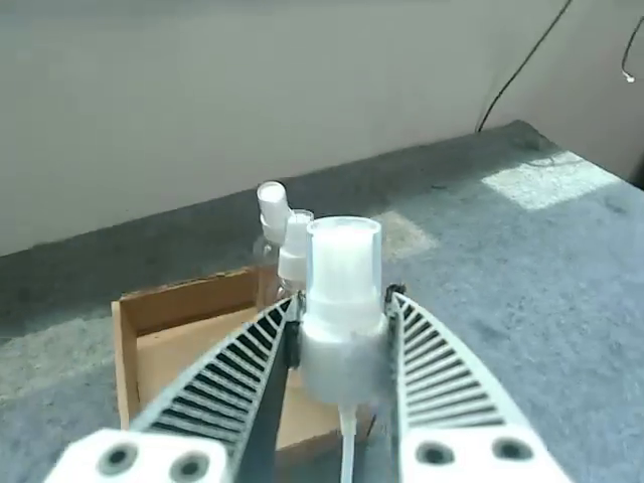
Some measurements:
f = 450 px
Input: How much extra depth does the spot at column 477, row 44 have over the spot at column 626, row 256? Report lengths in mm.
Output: 108
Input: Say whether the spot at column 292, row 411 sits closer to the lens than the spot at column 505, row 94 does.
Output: yes
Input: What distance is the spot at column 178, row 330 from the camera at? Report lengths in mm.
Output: 375
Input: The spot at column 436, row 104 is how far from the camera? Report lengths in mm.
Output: 618
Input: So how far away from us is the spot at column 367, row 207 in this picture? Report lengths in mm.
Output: 525
